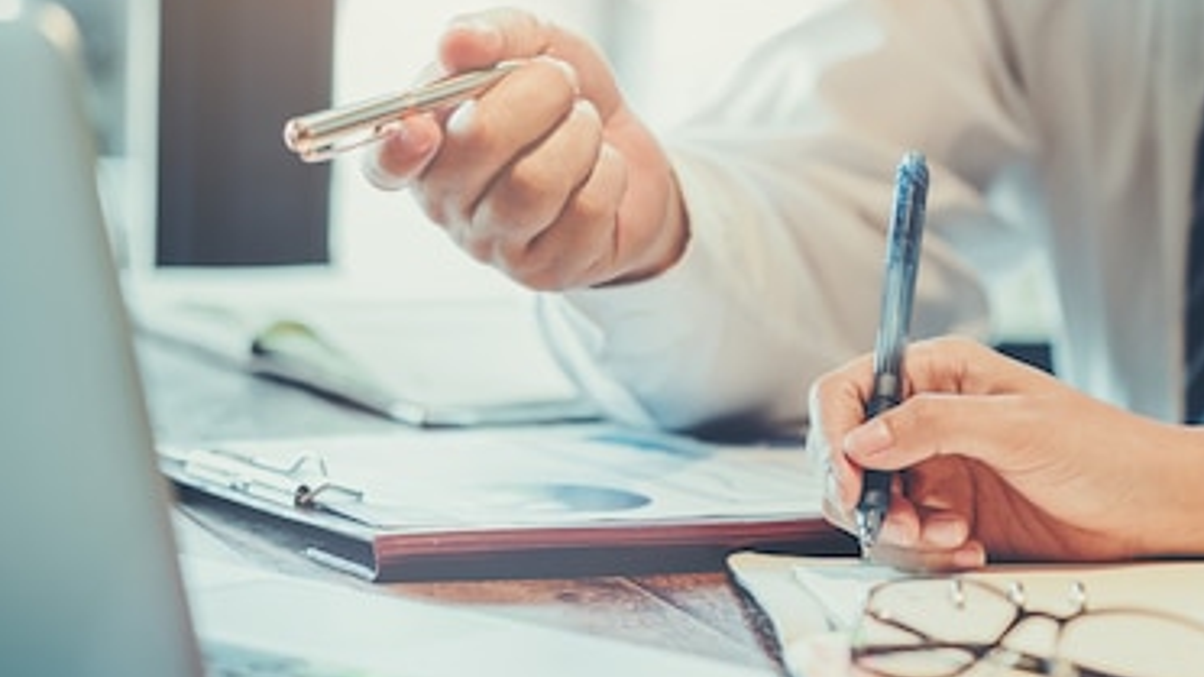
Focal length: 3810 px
the blue pen at 894,328 max extent = 0.15 m
camera-to-blue pen at 894,328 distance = 1.40 m
